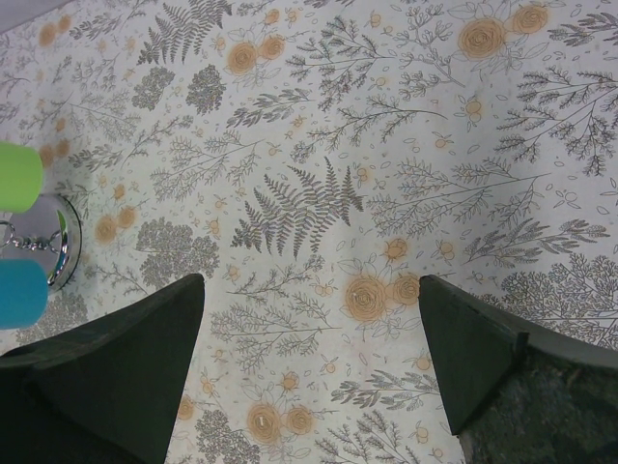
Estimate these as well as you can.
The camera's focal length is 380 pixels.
Input: Tell me the distance from the camera to the surface at (329,437). In mm, please.
Output: 368 millimetres.
Input: Tell me the distance from the camera to the surface at (22,156). In mm, please.
Output: 438 millimetres.
Input: Tell me the distance from the camera to the surface at (548,369). In mm, please.
Output: 67 millimetres.
Input: Tell me the distance from the camera to the surface at (121,132). In mm, please.
Output: 516 millimetres.
Input: Tell me the distance from the camera to the surface at (147,183). In mm, please.
Output: 489 millimetres.
Input: Tell me the distance from the camera to the surface at (27,42). In mm, please.
Output: 620 millimetres.
